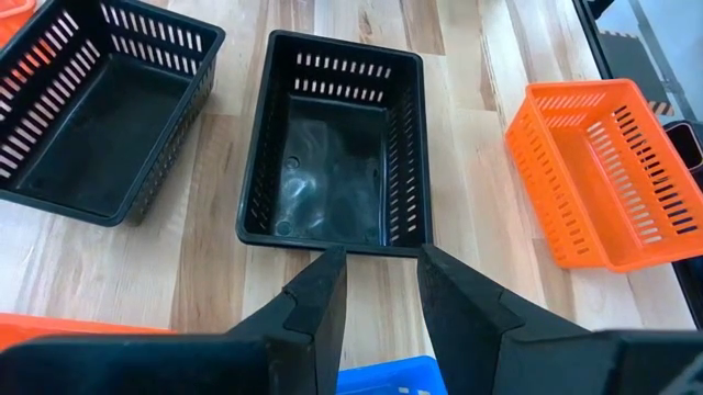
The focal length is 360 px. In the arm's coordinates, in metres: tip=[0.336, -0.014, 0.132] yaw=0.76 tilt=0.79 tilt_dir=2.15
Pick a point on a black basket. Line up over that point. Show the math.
Black basket: at (335, 191)
Going straight down, the gripper lands at: (332, 317)
Offset right in the image ≈ -0.001 m
Offset up in the image ≈ 0.093 m
Image right, in the arm's axes = (cos(yaw), sin(yaw)) = (cos(0.76), sin(0.76)) = (0.725, 0.689)
Image up, in the arm's axes = (-sin(yaw), cos(yaw)) = (-0.689, 0.725)
Move = offset right × image right + offset up × image up = -0.001 × (0.725, 0.689) + 0.093 × (-0.689, 0.725) = (-0.065, 0.067) m
Goal = tip + move = (0.336, -0.014) + (-0.065, 0.067) = (0.271, 0.053) m
Length of the move = √((-0.065)² + 0.067²) = 0.093 m
Lined up before moving (within 0.02 m)? 0.093 ≥ 0.02, so no
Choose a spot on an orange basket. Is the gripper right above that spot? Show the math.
Orange basket: at (613, 191)
Going straight down, the gripper lands at: (332, 317)
Offset right in the image ≈ 0.257 m
Offset up in the image ≈ 0.115 m
Image right, in the arm's axes = (cos(yaw), sin(yaw)) = (cos(0.76), sin(0.76)) = (0.725, 0.689)
Image up, in the arm's axes = (-sin(yaw), cos(yaw)) = (-0.689, 0.725)
Move = offset right × image right + offset up × image up = 0.257 × (0.725, 0.689) + 0.115 × (-0.689, 0.725) = (0.107, 0.260) m
Goal = tip + move = (0.336, -0.014) + (0.107, 0.260) = (0.443, 0.246) m
Length of the move = √(0.107² + 0.260²) = 0.281 m
Lined up (within 0.02 m)? 0.281 ≥ 0.02, so no
